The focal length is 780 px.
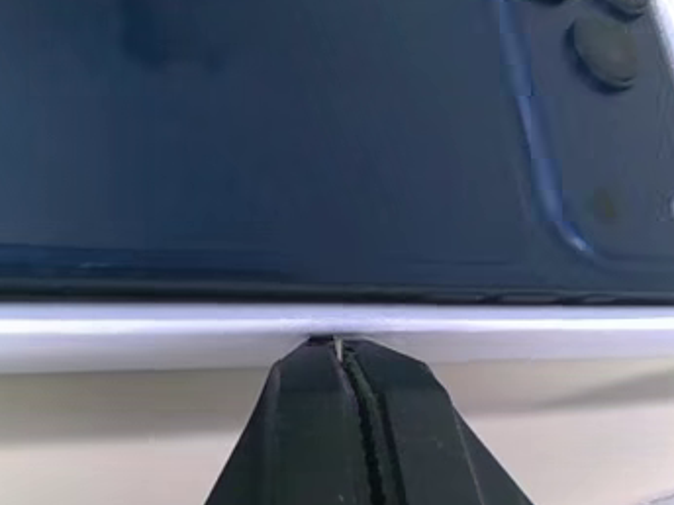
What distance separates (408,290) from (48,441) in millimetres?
53

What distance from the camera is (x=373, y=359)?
0.279 ft

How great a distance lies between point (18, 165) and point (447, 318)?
61 mm

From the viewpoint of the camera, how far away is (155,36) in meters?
0.104

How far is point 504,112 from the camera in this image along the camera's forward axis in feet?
0.424

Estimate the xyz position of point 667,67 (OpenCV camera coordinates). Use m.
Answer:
(0.062, -0.035, 0.154)

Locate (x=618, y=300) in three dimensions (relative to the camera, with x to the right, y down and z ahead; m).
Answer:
(0.045, 0.008, 0.128)

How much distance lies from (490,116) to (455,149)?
1.1cm

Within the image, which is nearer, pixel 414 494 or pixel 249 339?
pixel 414 494

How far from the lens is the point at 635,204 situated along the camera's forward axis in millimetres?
133

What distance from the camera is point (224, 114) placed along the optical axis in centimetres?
10.3

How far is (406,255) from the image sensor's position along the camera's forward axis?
108mm

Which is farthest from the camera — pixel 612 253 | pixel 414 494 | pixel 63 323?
pixel 612 253

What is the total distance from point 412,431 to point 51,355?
52 millimetres

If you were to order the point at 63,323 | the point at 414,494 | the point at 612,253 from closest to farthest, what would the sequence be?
the point at 414,494 → the point at 63,323 → the point at 612,253

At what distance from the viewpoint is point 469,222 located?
116 millimetres

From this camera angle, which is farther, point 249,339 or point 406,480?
point 249,339

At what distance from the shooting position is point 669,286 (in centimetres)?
13.1

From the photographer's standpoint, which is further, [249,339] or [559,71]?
[559,71]

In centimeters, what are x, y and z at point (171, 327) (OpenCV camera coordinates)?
(-2.1, 1.0, 9.6)

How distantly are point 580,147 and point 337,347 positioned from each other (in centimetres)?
6.5

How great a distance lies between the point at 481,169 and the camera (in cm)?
12.2

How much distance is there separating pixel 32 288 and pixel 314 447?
0.043 meters
